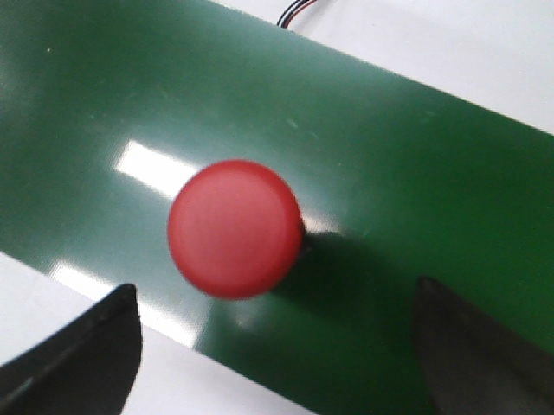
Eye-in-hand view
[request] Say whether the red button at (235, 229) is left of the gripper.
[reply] Yes.
